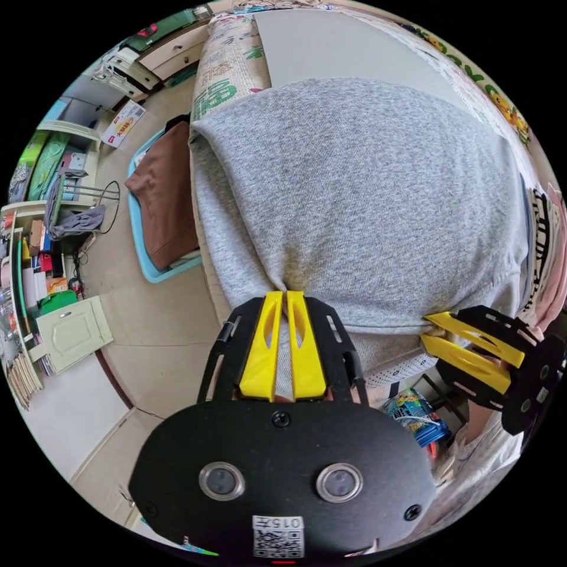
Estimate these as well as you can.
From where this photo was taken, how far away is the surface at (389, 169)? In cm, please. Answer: 12.5 centimetres.
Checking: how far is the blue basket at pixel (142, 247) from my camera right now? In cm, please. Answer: 42.6 centimetres.
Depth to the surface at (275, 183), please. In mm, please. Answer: 134 millimetres.
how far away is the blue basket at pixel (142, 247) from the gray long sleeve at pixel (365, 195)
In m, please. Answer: 0.635 metres.
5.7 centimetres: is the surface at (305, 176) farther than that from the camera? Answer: Yes.
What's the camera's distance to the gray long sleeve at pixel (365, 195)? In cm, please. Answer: 13.3 centimetres.
